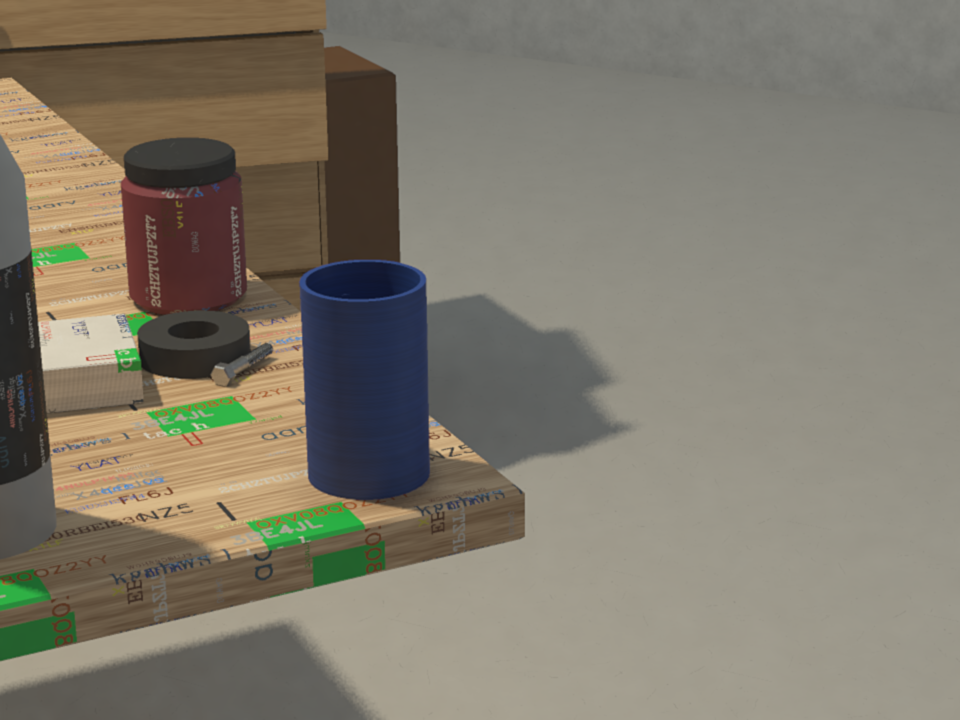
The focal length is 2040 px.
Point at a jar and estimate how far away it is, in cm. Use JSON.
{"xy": [183, 225], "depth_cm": 132.1}
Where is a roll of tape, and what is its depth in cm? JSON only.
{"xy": [191, 343], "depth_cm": 124.8}
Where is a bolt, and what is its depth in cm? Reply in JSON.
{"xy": [235, 367], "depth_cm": 123.9}
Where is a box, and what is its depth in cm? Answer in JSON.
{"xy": [90, 363], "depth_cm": 119.4}
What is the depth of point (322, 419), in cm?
107.6
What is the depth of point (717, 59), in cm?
476.2
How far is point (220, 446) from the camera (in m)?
1.15
